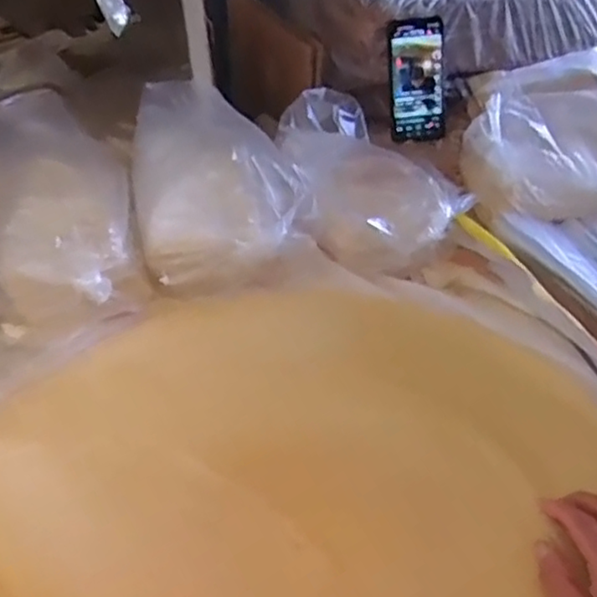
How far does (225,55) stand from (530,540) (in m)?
1.088

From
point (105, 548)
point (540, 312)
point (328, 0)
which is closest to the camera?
point (105, 548)

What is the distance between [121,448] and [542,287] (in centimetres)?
41.3

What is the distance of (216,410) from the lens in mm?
595

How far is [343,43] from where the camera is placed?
963 millimetres

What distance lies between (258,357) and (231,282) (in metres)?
0.109

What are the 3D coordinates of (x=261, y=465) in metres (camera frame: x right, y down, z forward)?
(-0.031, 0.141, 0.539)

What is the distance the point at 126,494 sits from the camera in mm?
510

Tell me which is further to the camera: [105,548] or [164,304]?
[164,304]

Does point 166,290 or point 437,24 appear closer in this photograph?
point 166,290

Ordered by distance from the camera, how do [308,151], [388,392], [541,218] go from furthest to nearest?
[308,151] → [541,218] → [388,392]

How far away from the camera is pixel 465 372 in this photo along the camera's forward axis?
59.0 centimetres

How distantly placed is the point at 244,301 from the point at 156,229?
0.121 m

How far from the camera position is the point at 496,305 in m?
0.688

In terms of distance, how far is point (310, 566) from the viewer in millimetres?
461

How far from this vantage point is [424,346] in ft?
2.058

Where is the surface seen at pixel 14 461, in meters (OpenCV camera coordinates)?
(-0.233, 0.134, 0.525)

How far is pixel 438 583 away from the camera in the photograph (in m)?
0.442

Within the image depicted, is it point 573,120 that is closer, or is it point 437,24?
point 573,120

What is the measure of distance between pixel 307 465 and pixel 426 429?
0.107 m

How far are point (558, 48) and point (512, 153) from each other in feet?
1.310

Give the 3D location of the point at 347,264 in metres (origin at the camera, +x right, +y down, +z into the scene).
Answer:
(0.056, -0.039, 0.748)

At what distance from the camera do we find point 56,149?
0.721 meters
